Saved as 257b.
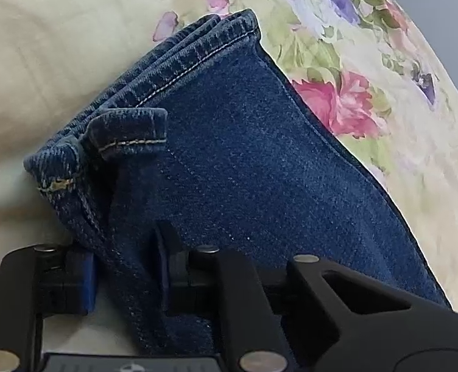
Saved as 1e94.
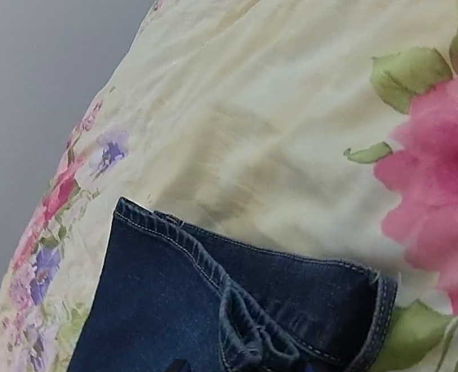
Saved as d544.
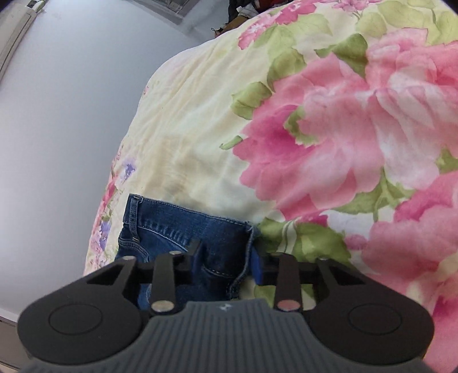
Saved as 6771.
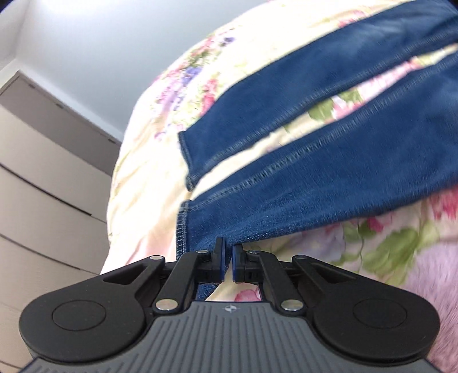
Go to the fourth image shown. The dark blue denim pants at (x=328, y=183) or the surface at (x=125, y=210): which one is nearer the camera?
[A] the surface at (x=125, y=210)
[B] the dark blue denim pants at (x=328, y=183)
[B]
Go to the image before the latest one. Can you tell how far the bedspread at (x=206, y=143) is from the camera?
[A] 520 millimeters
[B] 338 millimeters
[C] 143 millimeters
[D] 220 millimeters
[D]
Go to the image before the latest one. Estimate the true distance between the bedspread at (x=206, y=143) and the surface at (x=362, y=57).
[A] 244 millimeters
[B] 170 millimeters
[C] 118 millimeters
[B]
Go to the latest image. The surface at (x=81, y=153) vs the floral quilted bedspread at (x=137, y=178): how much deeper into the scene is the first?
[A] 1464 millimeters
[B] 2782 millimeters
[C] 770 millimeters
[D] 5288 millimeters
[A]
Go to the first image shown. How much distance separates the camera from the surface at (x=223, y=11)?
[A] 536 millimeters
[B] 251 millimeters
[B]
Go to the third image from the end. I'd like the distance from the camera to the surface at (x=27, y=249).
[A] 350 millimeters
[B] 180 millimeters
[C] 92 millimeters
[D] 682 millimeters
[D]
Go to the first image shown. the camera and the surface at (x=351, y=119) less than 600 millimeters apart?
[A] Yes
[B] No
[A]
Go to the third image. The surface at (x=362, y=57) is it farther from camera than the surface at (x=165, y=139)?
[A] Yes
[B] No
[B]
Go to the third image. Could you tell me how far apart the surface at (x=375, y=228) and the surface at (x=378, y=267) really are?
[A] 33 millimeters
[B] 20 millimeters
[B]
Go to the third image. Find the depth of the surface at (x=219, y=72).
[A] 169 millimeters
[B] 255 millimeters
[B]
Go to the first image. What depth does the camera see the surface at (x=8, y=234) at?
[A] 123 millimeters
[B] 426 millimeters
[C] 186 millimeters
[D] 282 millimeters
[A]
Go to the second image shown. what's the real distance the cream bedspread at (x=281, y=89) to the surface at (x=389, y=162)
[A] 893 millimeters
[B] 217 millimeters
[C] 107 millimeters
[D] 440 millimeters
[C]
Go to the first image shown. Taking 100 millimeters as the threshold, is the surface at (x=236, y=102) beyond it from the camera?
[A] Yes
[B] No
[A]
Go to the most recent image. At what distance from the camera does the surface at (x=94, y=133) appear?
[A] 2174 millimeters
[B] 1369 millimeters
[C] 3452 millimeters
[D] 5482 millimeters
[A]
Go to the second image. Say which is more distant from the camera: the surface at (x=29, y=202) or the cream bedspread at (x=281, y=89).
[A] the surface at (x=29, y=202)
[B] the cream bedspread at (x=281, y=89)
[A]
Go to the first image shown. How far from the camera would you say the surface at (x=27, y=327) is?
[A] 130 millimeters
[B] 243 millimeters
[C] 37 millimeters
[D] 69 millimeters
[D]
